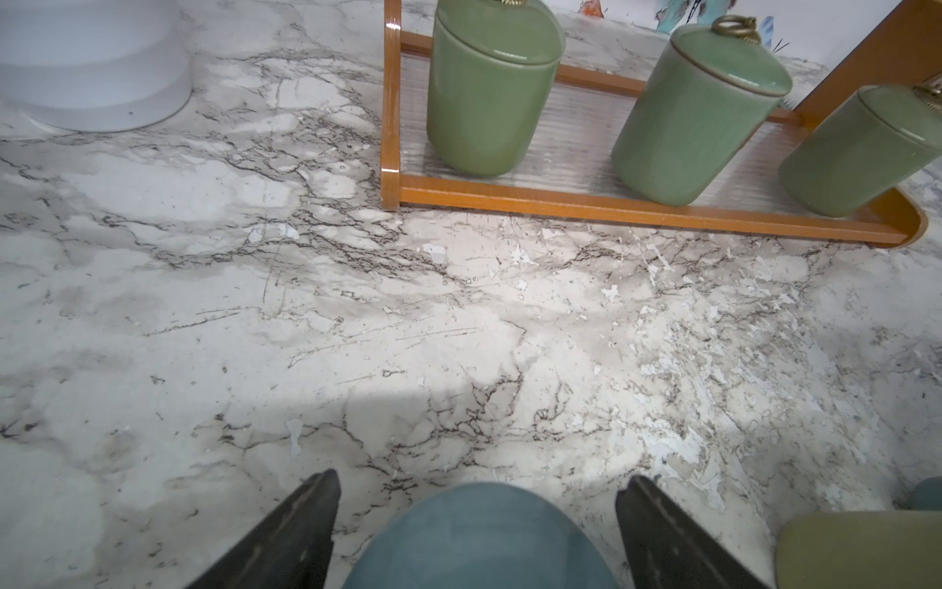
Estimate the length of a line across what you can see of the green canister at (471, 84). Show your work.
Physical size: about 7.0 cm
Opposite edges: (429, 81), (549, 90)
Apparent size = sqrt((549 - 429)^2 + (90 - 81)^2) = 120 px
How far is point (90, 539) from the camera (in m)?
0.121
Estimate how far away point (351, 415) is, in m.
0.159
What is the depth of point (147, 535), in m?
0.125
